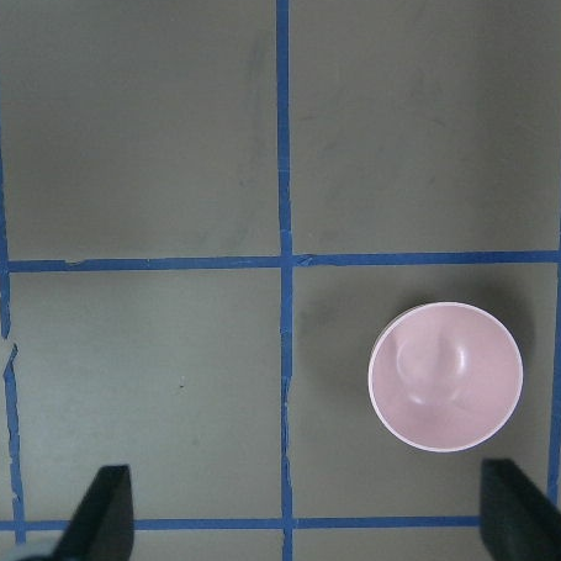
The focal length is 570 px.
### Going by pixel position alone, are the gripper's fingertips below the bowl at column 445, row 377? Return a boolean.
true

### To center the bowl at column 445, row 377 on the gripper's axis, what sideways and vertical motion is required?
14.5 centimeters to the right / 7.0 centimeters down

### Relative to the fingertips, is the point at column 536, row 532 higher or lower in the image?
lower

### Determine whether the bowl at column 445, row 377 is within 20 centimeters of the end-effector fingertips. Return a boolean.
false

